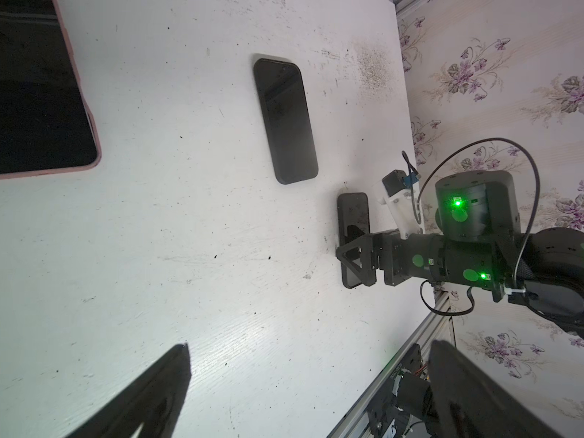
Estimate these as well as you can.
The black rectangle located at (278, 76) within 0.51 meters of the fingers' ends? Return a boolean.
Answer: true
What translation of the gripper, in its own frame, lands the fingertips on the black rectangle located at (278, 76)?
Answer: 0.039 meters left, then 0.096 meters up, then 0.311 meters forward
